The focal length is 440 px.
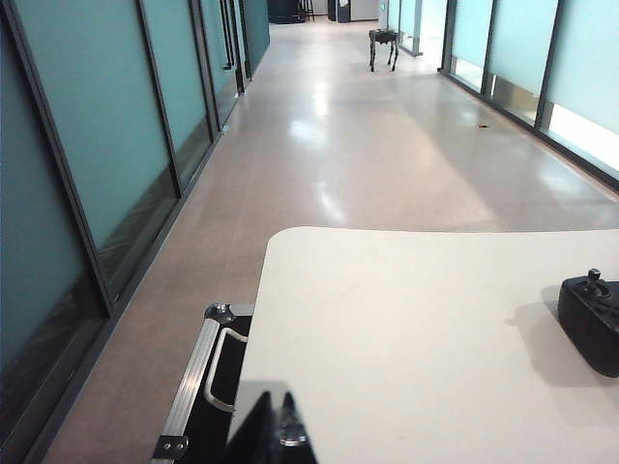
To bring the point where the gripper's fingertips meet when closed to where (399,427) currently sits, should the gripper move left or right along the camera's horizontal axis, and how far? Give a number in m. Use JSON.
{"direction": "right", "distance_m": 0.071}

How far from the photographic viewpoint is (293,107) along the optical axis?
13.273 ft

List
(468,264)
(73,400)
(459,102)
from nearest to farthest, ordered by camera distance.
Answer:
(468,264)
(73,400)
(459,102)

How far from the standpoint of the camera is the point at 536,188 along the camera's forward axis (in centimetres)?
234.9

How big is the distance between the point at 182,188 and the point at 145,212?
503mm

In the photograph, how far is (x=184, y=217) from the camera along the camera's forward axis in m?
2.225

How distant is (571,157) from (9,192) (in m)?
2.805

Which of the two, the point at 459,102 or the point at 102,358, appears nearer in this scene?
the point at 102,358

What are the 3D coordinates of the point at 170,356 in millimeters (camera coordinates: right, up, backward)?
(-462, -387, -1383)

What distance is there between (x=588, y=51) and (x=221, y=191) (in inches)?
87.45

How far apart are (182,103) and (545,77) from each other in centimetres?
234.2

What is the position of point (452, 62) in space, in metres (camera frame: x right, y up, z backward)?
(1.462, 1.860, -4.800)

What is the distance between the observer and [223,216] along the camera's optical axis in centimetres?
221.8

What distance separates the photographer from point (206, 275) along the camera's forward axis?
1763mm

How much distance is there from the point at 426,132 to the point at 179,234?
6.623 ft

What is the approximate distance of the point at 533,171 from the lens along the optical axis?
2552mm

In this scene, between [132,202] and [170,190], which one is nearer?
[132,202]

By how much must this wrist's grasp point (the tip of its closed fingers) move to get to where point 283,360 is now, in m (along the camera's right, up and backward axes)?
(-0.021, -0.076, -0.300)

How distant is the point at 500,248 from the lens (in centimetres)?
54.8

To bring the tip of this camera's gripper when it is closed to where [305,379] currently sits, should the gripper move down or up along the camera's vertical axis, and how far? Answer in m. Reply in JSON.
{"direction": "down", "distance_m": 0.087}

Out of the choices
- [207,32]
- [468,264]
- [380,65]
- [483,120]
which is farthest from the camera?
[380,65]

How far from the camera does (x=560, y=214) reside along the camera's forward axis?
6.841ft

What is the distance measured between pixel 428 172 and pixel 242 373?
238.0 centimetres

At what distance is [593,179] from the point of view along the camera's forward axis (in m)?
2.420

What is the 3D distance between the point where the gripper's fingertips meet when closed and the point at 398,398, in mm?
289

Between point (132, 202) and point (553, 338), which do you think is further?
point (132, 202)

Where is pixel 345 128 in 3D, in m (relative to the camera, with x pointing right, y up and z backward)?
(0.219, 0.825, -3.443)
